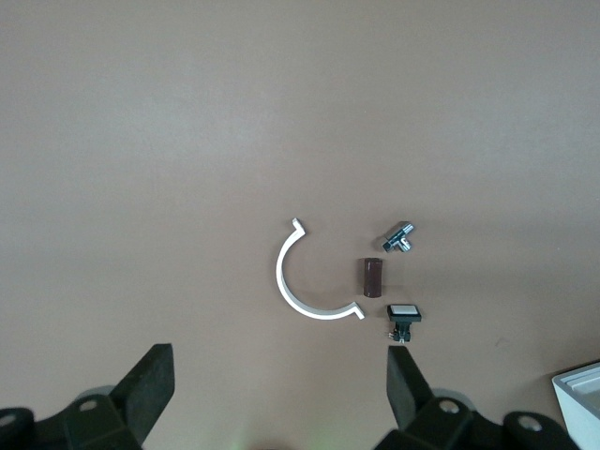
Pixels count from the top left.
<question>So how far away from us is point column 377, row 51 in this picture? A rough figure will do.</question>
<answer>Point column 377, row 51 is at a depth of 0.55 m.</answer>
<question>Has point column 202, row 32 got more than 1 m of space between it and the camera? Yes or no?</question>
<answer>No.</answer>
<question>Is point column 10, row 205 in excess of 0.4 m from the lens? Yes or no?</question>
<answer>Yes.</answer>
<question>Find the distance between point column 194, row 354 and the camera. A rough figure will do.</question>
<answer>Point column 194, row 354 appears at a camera distance of 0.65 m.</answer>
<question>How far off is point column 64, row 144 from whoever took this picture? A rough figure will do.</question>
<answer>The camera's distance to point column 64, row 144 comes out to 0.59 m.</answer>
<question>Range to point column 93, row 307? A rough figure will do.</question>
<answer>The depth at point column 93, row 307 is 0.64 m.</answer>
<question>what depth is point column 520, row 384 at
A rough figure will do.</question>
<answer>Point column 520, row 384 is at a depth of 0.64 m.</answer>
